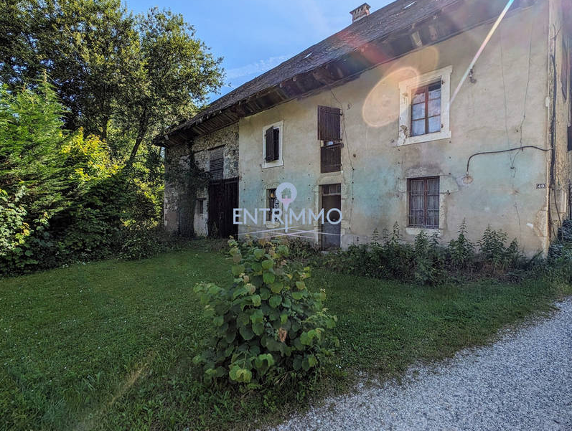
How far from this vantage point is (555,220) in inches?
258

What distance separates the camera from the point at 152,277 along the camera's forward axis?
6.63 metres

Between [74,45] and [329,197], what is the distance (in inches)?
538

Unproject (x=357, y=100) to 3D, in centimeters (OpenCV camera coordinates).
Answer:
(203, -331, 831)

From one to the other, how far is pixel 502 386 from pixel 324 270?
454 centimetres

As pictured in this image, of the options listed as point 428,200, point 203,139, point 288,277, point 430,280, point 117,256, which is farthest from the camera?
point 203,139

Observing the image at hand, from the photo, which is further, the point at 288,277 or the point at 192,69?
the point at 192,69

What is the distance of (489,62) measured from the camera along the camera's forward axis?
6.05 meters

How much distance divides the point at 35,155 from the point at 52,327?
5.44 m

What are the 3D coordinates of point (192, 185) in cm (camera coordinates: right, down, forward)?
(-420, -137, 1313)

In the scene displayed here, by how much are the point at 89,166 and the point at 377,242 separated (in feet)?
28.8

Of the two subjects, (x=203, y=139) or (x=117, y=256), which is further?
(x=203, y=139)

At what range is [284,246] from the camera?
2.54 meters

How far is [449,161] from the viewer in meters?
6.53

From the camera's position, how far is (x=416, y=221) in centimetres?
721

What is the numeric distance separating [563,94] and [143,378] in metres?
11.3

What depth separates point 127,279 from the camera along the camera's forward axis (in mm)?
6471

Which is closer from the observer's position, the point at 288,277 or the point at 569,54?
the point at 288,277

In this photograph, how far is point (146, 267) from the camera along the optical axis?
25.2ft

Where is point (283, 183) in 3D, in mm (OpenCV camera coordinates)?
(-77, -1128, 10107)

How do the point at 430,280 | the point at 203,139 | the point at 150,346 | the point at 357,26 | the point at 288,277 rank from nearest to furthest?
the point at 288,277
the point at 150,346
the point at 430,280
the point at 357,26
the point at 203,139

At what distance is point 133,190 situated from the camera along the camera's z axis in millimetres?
9666

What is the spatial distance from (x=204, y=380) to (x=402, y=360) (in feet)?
6.23
